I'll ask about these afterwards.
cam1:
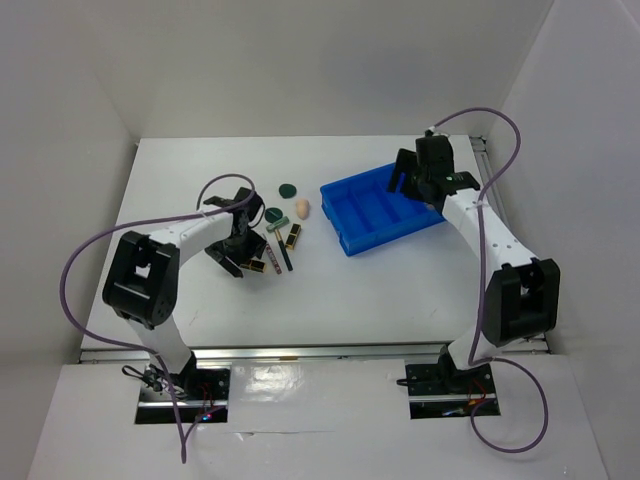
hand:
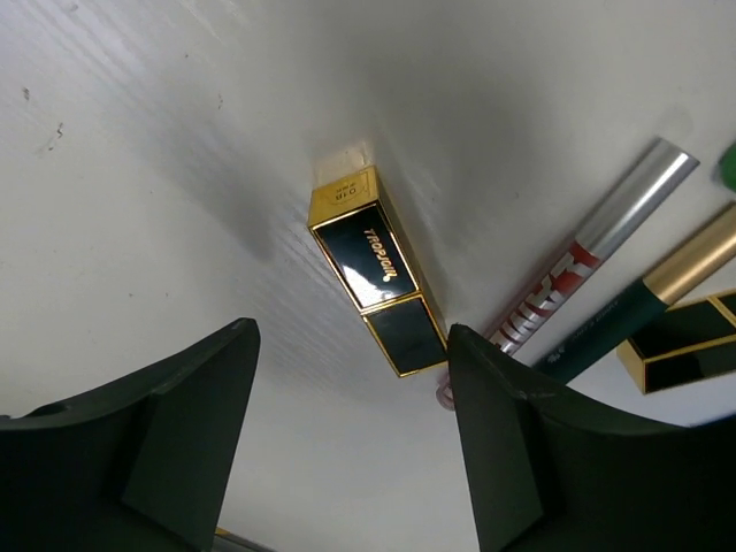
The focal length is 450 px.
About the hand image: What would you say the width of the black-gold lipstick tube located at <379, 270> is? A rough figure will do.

23 mm.

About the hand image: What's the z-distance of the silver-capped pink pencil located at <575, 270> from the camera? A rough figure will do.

153 mm.

